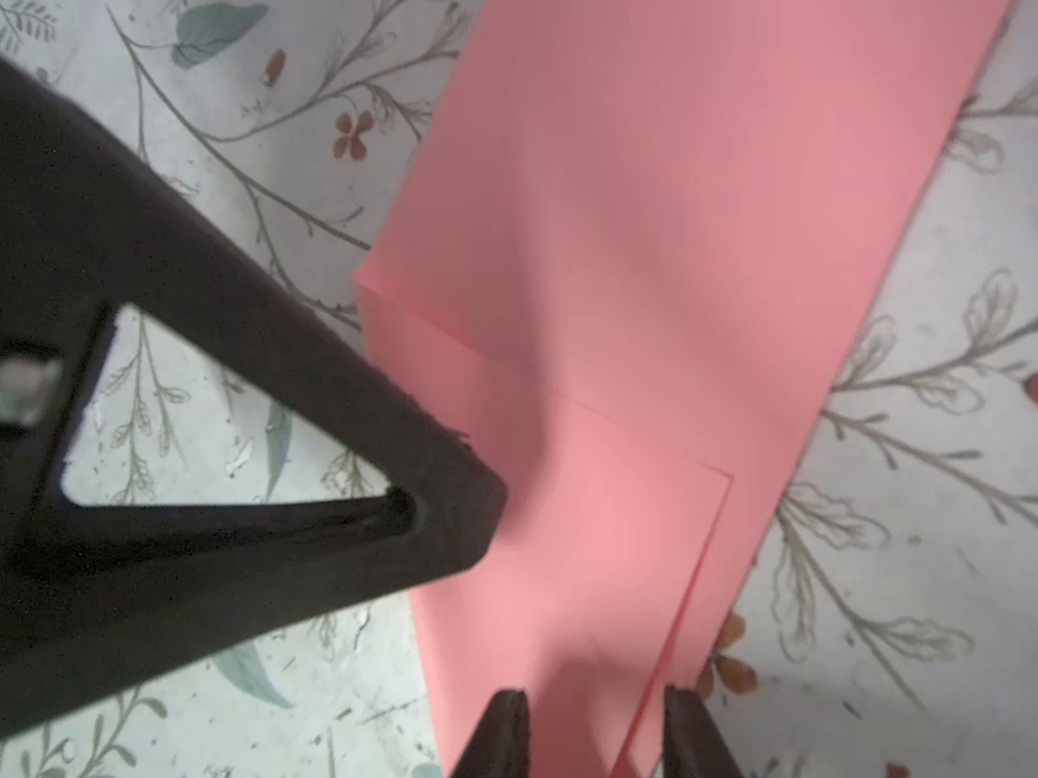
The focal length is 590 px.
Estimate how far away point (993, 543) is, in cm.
8.7
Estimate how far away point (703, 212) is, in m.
0.107
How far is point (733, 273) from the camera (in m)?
0.104
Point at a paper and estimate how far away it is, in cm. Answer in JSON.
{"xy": [621, 269], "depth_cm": 11.0}
